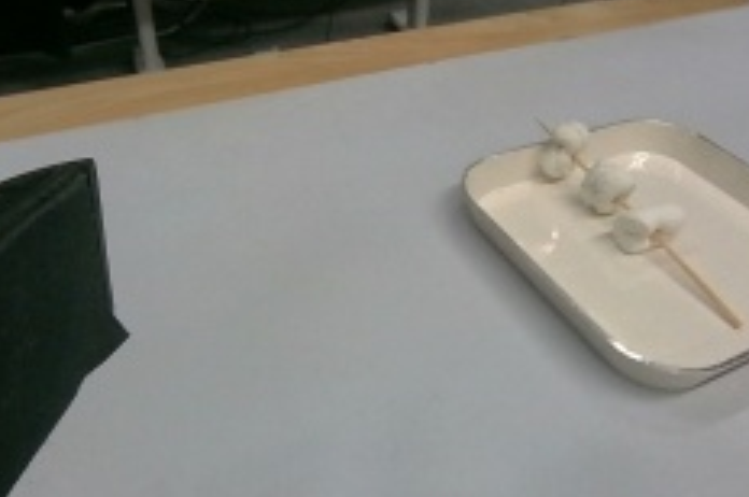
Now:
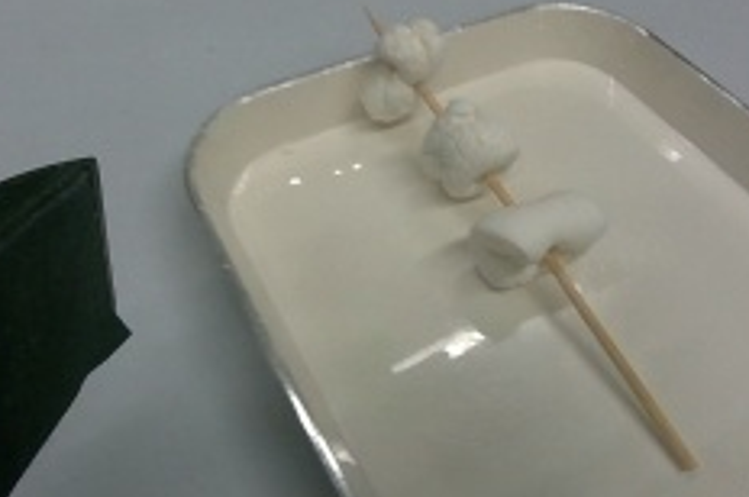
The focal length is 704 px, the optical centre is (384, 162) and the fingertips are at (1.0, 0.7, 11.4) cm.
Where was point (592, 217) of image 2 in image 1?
[679, 215]
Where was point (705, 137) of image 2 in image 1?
[742, 194]
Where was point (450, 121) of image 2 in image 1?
[599, 169]
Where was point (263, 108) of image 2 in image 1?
[492, 166]
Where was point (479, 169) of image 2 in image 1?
[615, 193]
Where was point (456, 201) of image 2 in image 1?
[600, 215]
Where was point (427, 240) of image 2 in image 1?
[588, 232]
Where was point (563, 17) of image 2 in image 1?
[650, 127]
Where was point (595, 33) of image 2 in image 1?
[669, 136]
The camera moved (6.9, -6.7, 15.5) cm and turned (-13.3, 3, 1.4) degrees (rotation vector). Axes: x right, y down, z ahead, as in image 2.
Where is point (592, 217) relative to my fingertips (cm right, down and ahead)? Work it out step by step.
Match in image 1: (679, 215)
Lens distortion: small
Corrected for the turn = (679, 215) rotated by (13.3, -3, -1.4) degrees = (638, 44)
Parallax in y = 44 - 217 = -173 px
Pixels from centre = 44 - 162 = -118 px
Depth = (focal length * move down - pixels from centre * move ahead) / parallax = (704 * (-6.7) - (-118) * 15.5) / (-173) = (-4716.8 - (-1829)) / (-173) = -2887.8 / (-173) = 16.7 cm
Right of the camera = (x - centre x) * depth / focal length = (592 - 384) * 16.7 / 704 = 4.9 cm
Down from the camera = (y - centre y) * depth / focal length = (217 - 162) * 16.7 / 704 = 1.3 cm
From the fingertips = (right, down, depth) - fingertips = (4.9, 1.3, 16.7) - (1.0, 0.7, 11.4) = (3.9, 0.6, 5.3) cm
Between the fingers? no
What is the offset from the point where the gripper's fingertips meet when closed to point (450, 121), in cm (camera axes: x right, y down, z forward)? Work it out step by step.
Match in image 1: (599, 169)
Lens distortion: small
Corrected for the turn = (599, 169) rotated by (13.3, -3, -1.4) degrees = (562, -1)
Parallax in y = -1 - 121 = -122 px
Pixels from centre = -1 - 162 = -163 px
Depth = (focal length * move down - pixels from centre * move ahead) / parallax = (704 * (-6.7) - (-163) * 15.5) / (-122) = (-4716.8 - (-2526.5)) / (-122) = -2190.3 / (-122) = 18.0 cm
Right of the camera = (x - centre x) * depth / focal length = (450 - 384) * 18.0 / 704 = 1.7 cm
Down from the camera = (y - centre y) * depth / focal length = (121 - 162) * 18.0 / 704 = -1.0 cm
From the fingertips = (right, down, depth) - fingertips = (1.7, -1.0, 18.0) - (1.0, 0.7, 11.4) = (0.7, -1.7, 6.6) cm
Between the fingers? no
